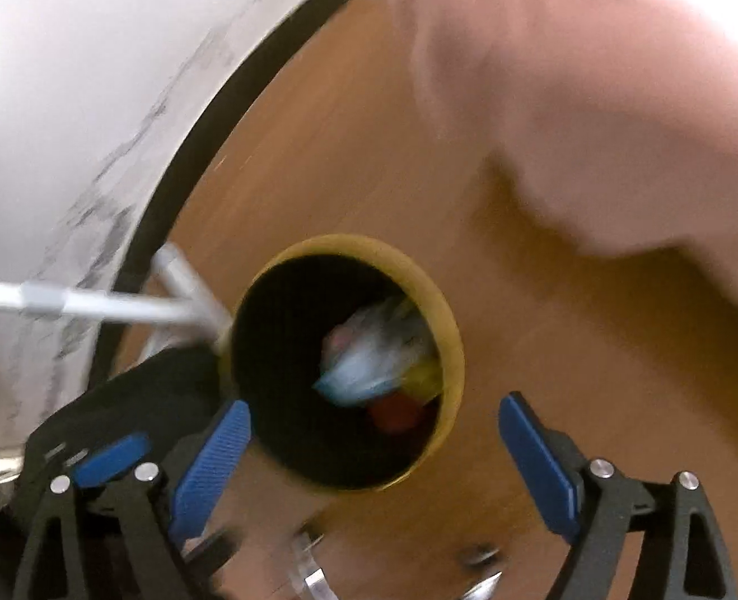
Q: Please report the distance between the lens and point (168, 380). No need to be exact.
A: 47 centimetres
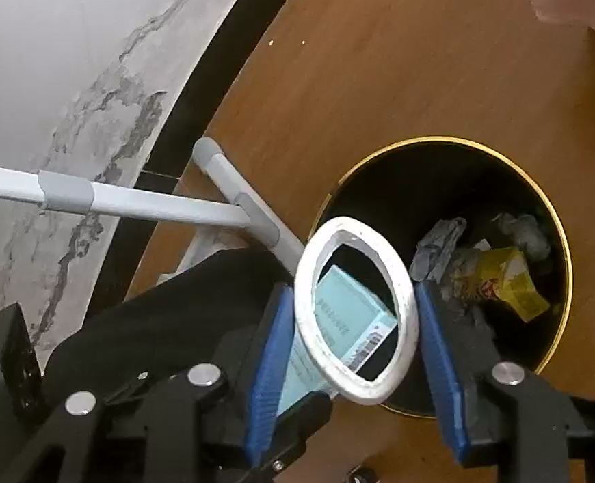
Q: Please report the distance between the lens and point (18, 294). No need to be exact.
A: 88 centimetres
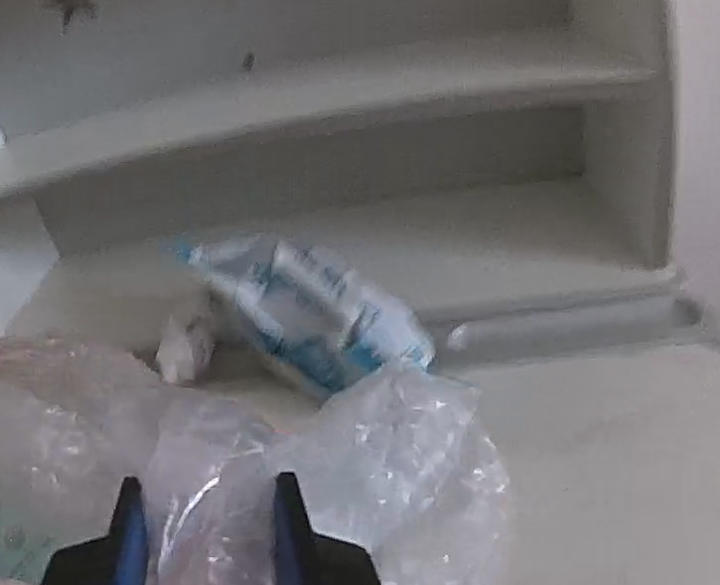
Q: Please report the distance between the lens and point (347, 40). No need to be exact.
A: 44 centimetres
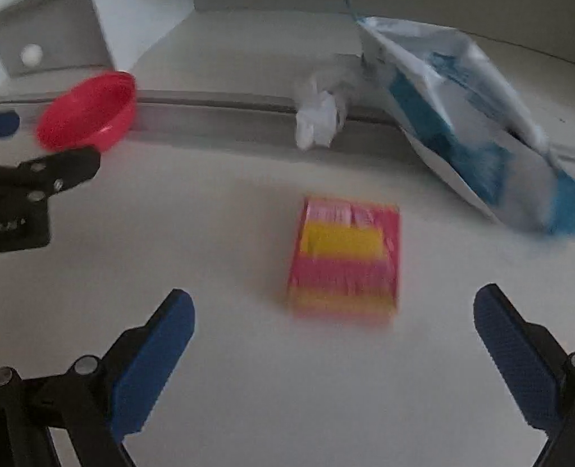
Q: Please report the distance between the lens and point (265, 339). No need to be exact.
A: 14 centimetres
